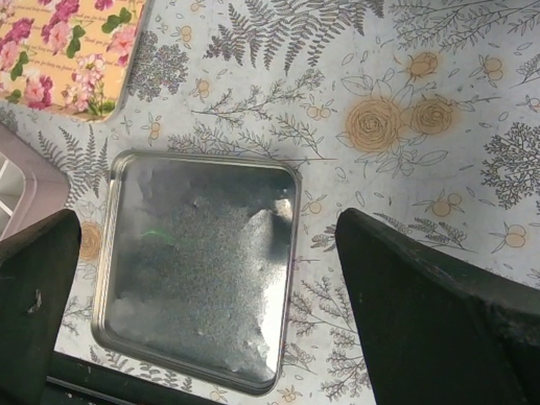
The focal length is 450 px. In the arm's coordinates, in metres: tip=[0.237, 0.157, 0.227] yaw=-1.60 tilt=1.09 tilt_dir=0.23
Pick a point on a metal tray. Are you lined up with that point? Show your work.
Metal tray: at (201, 225)
Where the gripper would land if lowered vertically: (342, 227)
Error right in the picture ≈ -0.122 m
Error up in the picture ≈ 0.002 m
Picture right, in the arm's axes = (cos(yaw), sin(yaw)) = (cos(-1.60), sin(-1.60)) = (-0.029, -1.000)
Picture up, in the arm's axes = (-sin(yaw), cos(yaw)) = (1.000, -0.029)
Move = error right × picture right + error up × picture up = -0.122 × (-0.029, -1.000) + 0.002 × (1.000, -0.029) = (0.006, 0.122) m
Target = tip + move = (0.237, 0.157) + (0.006, 0.122) = (0.243, 0.279) m
Distance to move = √(0.006² + 0.122²) = 0.122 m
Lined up (within 0.02 m)? 0.122 ≥ 0.02, so no
